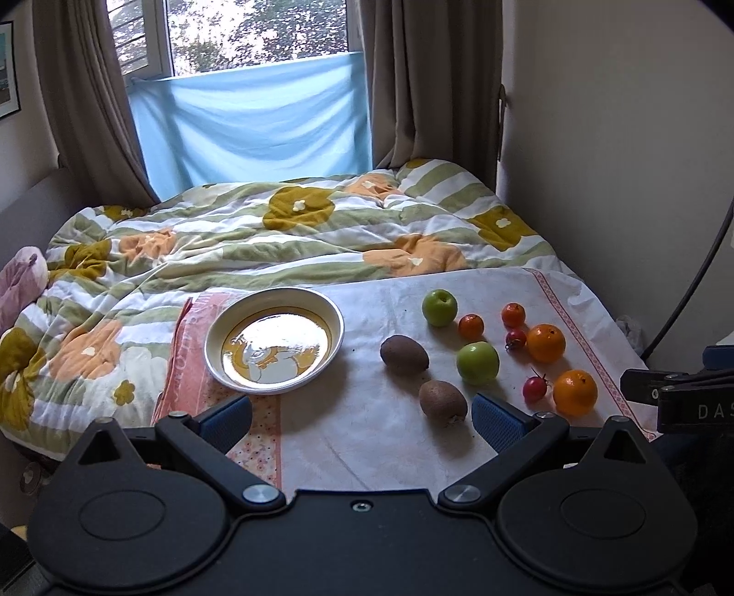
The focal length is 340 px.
Estimate the camera-relative 3D coordinates of the green apple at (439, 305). Units: centimeters. Axes: x right, y down, z forward.
(11.1, -1.8, 47.6)
Tell me the x, y and z of the kiwi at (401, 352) as seen from the camera, in centimeters, with x right, y down, z forward.
(5.1, 4.4, 42.7)
